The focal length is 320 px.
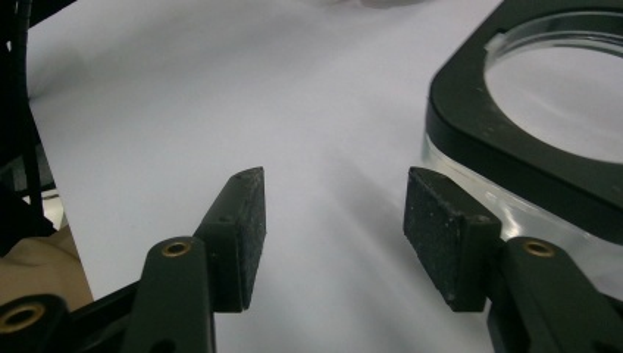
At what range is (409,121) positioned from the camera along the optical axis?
192 mm

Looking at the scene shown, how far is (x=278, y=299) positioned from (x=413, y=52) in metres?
0.180

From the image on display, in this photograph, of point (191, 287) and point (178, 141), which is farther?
point (178, 141)

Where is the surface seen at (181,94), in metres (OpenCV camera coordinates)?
(-0.101, -0.063, 0.249)

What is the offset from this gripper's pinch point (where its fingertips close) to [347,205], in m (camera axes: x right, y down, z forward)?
(0.011, 0.009, 0.062)

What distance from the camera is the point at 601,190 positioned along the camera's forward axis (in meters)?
0.071

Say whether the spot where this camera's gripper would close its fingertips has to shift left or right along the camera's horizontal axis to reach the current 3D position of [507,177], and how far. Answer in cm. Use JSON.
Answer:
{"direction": "right", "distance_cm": 4.3}

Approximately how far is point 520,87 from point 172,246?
0.204m

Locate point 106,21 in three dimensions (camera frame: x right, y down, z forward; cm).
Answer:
(-21.2, -16.1, 32.9)

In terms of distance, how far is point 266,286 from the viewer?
163 millimetres

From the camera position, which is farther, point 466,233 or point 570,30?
point 570,30

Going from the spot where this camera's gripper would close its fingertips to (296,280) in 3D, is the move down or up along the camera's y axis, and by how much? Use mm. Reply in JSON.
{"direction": "down", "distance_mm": 46}

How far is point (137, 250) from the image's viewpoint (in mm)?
191

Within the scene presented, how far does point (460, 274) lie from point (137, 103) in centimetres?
26.6

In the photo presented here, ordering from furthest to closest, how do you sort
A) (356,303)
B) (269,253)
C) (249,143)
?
(249,143), (269,253), (356,303)

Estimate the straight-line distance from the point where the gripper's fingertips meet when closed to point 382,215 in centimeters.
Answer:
6.3

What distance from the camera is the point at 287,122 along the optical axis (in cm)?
21.2

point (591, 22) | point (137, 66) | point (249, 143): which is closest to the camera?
point (591, 22)

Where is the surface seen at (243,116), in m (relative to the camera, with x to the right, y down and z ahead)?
(-0.047, -0.041, 0.223)

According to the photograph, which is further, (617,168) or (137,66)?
(137,66)

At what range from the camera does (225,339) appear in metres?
0.155

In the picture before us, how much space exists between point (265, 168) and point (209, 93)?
0.289 feet

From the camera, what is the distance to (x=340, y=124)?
202 mm

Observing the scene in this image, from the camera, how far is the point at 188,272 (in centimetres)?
6.0

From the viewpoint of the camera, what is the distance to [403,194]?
0.170 m

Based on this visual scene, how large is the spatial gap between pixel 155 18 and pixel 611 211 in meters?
0.365

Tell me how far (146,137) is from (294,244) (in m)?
0.146
